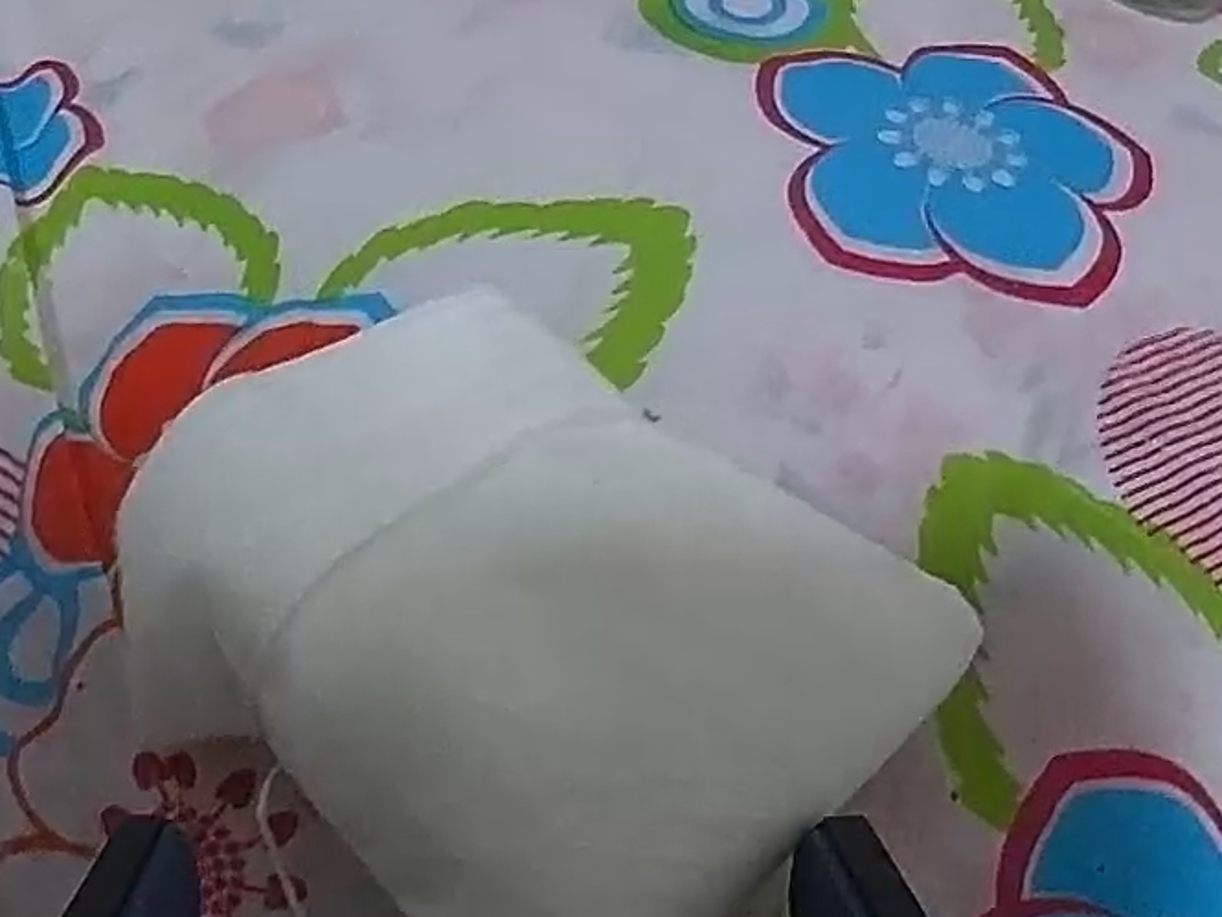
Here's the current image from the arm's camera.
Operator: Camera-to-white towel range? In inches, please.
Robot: 4.6 inches.
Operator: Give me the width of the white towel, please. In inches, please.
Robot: 2.4 inches.
